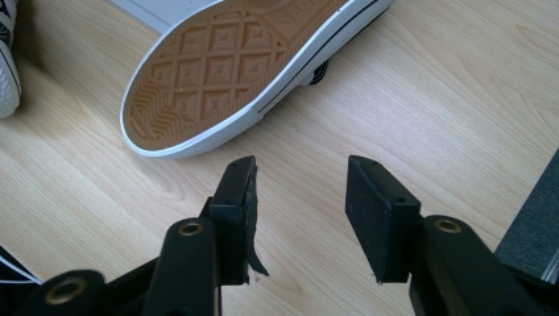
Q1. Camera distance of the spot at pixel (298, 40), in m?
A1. roughly 0.179 metres

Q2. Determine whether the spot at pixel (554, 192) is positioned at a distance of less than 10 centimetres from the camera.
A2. no

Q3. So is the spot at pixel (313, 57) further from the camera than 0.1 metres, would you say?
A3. yes

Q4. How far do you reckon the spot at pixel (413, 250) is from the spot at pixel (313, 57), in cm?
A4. roughly 14.4 centimetres

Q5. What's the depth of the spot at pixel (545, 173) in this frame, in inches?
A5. roughly 9.1 inches

